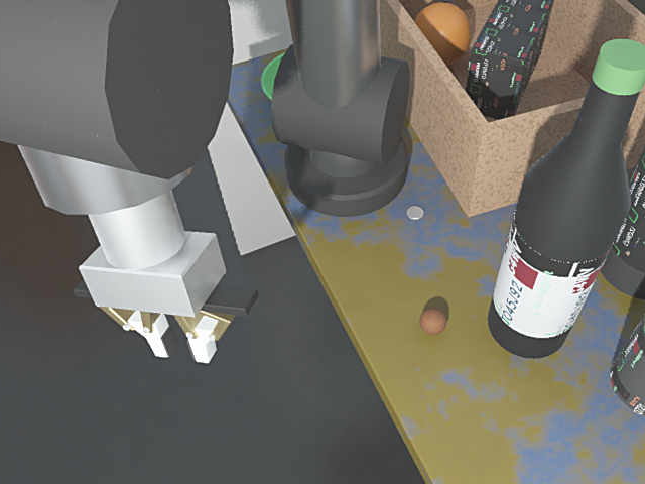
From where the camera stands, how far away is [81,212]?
31.0 cm

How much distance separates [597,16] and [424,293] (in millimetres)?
422

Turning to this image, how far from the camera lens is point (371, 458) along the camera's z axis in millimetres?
1283

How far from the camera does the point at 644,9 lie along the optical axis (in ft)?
7.291

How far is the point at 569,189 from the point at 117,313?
0.308m

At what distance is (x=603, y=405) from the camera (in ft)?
1.700

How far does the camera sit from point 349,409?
1.353 metres

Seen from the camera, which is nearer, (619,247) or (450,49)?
(619,247)

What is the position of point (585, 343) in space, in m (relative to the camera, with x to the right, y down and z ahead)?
(0.246, 0.095, 0.556)

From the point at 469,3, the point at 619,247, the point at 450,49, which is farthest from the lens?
the point at 469,3

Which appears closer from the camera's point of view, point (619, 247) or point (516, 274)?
point (516, 274)

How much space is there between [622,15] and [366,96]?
348 millimetres

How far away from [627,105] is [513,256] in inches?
6.19

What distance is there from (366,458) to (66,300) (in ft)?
2.826

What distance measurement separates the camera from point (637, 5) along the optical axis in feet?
7.353

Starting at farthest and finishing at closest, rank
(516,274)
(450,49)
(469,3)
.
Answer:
(469,3) > (450,49) > (516,274)

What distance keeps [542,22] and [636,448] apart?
1.614 feet

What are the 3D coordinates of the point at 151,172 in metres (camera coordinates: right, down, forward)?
(-0.078, -0.032, 0.285)

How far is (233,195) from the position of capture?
1.470 meters

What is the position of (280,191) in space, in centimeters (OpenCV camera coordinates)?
(-4.8, -5.8, 70.4)

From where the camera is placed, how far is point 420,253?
24.98 inches

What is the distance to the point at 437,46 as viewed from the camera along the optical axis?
0.770 meters
